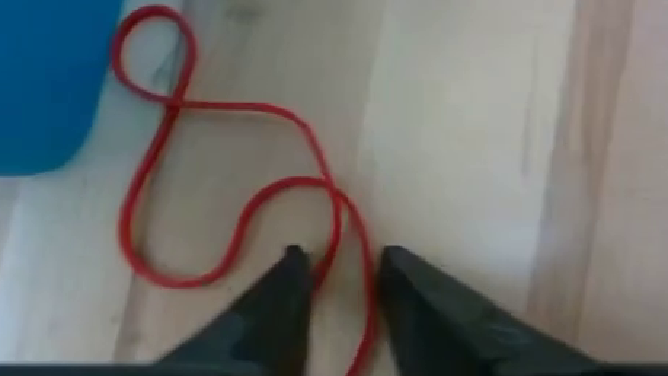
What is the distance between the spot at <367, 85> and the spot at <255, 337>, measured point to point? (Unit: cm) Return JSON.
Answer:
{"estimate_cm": 6.2}
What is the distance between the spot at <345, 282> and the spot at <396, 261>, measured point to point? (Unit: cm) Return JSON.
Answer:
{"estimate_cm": 1.3}
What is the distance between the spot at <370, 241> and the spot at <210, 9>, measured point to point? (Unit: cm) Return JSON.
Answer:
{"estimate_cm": 6.6}
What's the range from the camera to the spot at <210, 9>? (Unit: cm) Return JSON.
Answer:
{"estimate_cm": 11.0}
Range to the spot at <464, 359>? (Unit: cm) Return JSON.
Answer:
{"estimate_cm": 6.5}
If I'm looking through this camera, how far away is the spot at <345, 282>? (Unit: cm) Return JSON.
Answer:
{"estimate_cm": 10.2}
